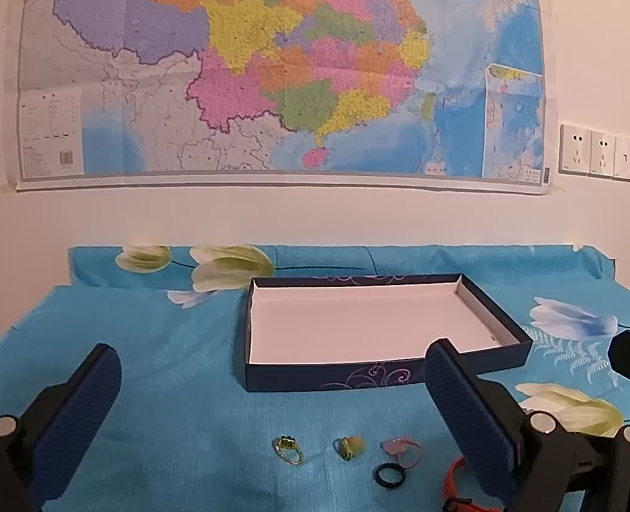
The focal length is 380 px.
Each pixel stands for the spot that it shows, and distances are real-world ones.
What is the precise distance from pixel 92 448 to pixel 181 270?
0.338m

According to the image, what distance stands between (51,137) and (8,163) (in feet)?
0.348

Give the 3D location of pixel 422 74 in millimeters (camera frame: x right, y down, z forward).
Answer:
(167, -266, 501)

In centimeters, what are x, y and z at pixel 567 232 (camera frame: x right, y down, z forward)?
(49.7, -3.9, 61.9)

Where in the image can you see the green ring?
(288, 450)

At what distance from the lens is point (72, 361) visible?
315 millimetres

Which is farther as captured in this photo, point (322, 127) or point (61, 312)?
point (322, 127)

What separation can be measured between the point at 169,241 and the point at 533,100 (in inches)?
25.67

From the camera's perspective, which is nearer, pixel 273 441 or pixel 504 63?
pixel 273 441

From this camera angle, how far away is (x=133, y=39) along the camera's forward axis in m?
0.441

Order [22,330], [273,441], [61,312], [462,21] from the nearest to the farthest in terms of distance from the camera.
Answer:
[273,441]
[22,330]
[61,312]
[462,21]

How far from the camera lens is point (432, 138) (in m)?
0.537

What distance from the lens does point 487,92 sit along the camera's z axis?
1.709 ft

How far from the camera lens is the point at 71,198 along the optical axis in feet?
1.661

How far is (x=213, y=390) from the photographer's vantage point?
1.031ft

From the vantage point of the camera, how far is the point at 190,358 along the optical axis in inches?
13.98

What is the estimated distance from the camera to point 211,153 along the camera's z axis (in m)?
0.513

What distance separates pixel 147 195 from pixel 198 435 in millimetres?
384
